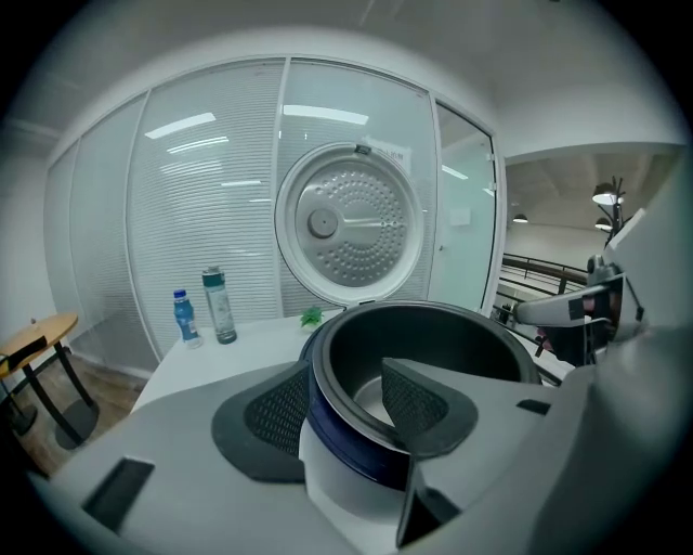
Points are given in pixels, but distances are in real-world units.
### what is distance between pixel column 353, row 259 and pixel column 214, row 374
45.9 centimetres

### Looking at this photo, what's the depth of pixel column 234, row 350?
43.5 centimetres

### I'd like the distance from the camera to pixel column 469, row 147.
109.7 centimetres

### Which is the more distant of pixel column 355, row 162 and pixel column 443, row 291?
pixel column 443, row 291

